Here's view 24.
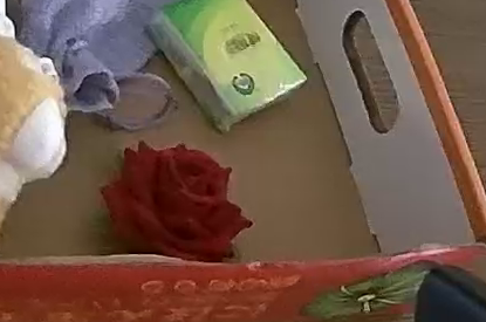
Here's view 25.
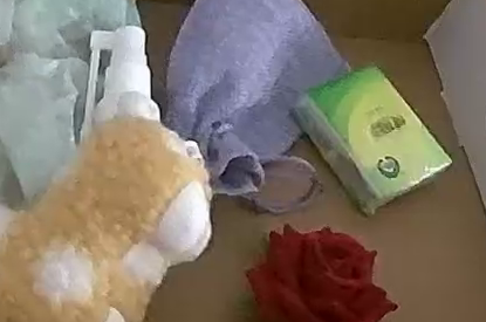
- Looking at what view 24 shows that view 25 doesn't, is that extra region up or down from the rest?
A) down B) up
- A)
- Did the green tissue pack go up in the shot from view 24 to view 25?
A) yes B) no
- B)
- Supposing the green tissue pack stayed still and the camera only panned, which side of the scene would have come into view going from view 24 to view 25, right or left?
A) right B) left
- B)
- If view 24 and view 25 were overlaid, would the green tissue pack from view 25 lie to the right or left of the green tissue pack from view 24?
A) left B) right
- B)
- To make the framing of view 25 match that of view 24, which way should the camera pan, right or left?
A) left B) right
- B)
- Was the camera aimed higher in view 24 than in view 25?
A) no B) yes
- A)
